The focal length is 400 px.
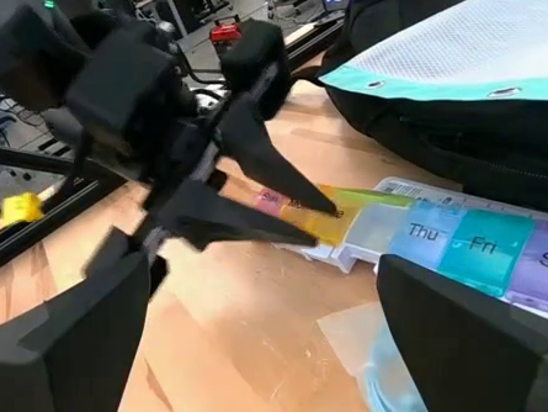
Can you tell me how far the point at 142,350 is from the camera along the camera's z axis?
0.277m

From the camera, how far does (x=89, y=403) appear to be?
0.220ft

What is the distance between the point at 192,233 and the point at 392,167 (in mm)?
199

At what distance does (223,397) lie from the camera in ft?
0.749

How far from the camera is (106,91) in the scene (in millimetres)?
179

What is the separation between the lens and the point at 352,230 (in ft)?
0.897

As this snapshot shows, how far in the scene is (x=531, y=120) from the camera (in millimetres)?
214

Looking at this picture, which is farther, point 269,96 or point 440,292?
point 269,96

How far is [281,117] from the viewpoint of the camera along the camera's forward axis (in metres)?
0.513

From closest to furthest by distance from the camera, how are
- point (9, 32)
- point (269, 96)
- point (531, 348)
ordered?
point (531, 348) < point (9, 32) < point (269, 96)

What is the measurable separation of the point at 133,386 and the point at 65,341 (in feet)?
0.744

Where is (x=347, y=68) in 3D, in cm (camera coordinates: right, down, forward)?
(6.2, -11.7, 35.0)

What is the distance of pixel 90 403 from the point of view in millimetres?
68

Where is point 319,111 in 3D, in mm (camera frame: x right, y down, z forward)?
(53, -113, 489)

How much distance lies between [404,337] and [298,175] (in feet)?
0.465

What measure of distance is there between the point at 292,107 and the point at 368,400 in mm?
393

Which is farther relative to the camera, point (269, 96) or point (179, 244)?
point (179, 244)

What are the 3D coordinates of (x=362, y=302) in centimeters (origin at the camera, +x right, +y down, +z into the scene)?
(5.3, 5.9, 25.1)

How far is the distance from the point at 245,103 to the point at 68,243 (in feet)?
1.088

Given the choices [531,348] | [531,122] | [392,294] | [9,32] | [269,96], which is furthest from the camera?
[269,96]

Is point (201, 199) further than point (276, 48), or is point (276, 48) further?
point (276, 48)

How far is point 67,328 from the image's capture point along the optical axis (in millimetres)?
60

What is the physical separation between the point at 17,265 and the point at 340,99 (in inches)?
16.05
